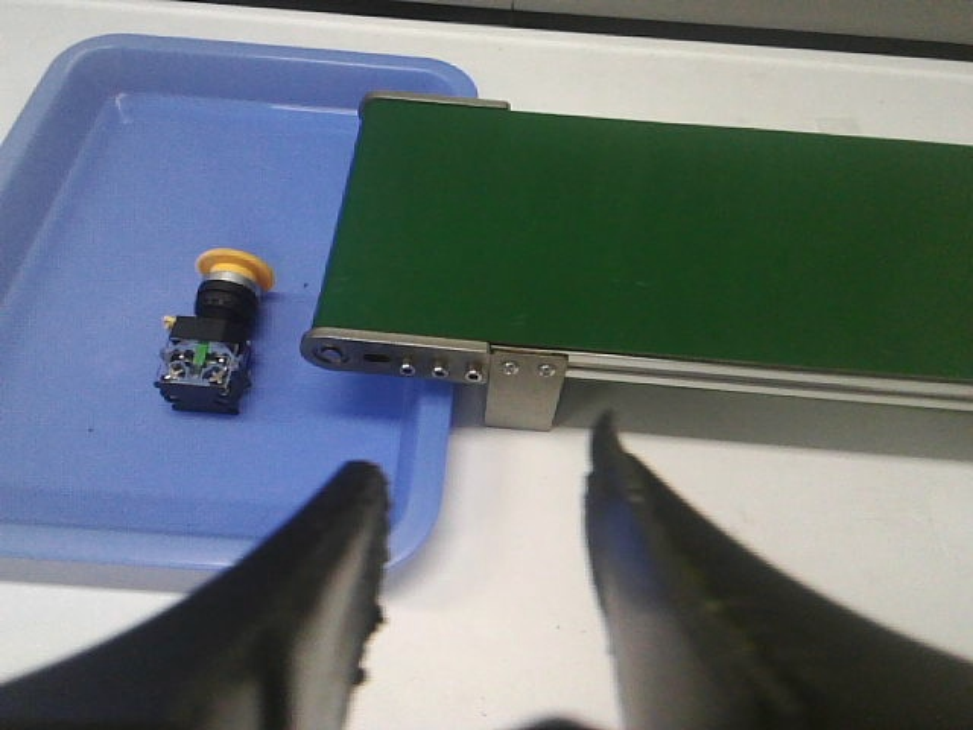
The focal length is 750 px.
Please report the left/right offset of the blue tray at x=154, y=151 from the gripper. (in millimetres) Roughly 197 millimetres to the left for the blue tray at x=154, y=151.
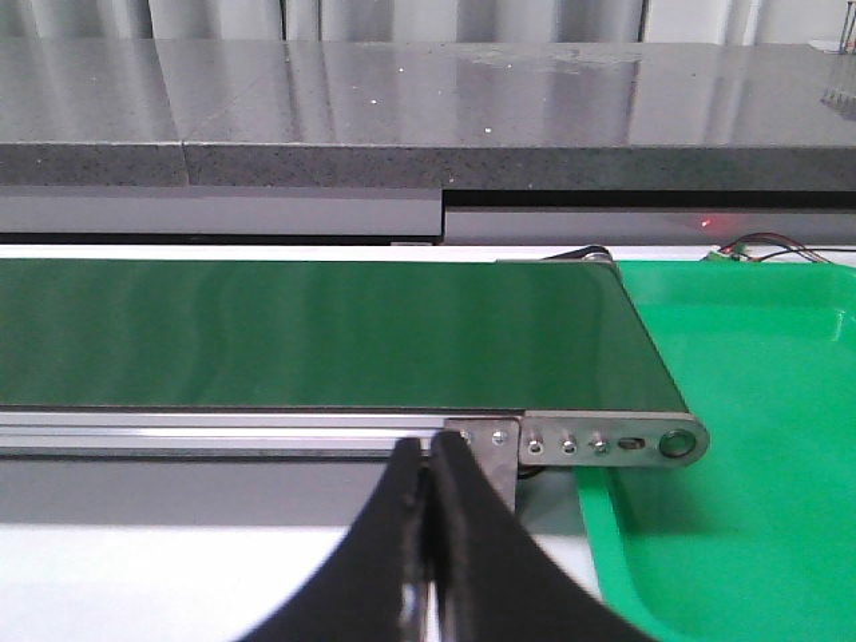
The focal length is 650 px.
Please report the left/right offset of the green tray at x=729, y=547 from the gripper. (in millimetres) Roughly 138 millimetres to the right for the green tray at x=729, y=547.
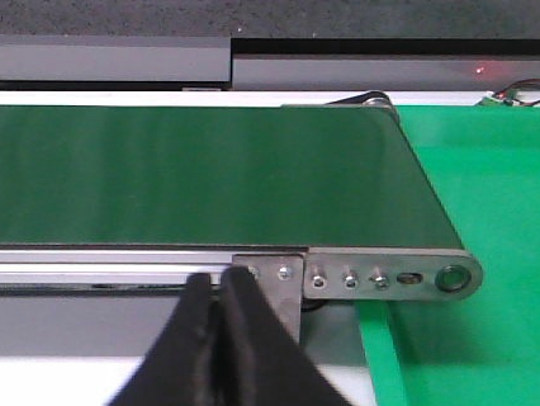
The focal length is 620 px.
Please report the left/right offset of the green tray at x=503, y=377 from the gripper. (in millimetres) Roughly 139 millimetres to the right for the green tray at x=503, y=377.
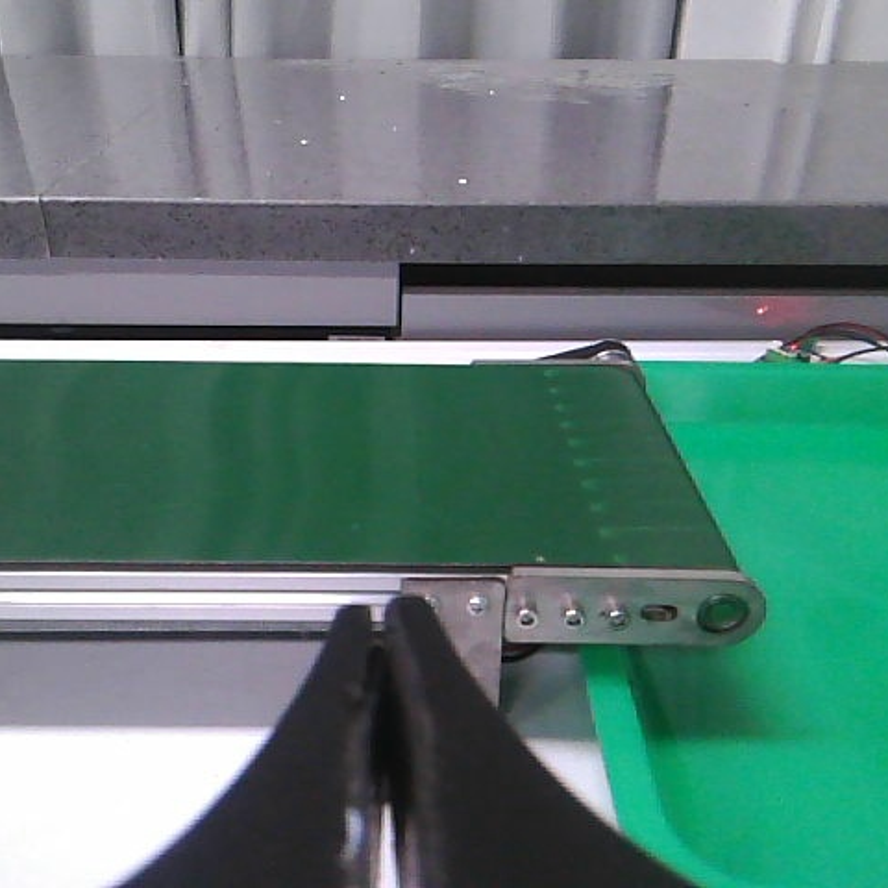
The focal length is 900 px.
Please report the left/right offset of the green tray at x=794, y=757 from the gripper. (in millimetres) Roughly 138 millimetres to the right for the green tray at x=794, y=757.
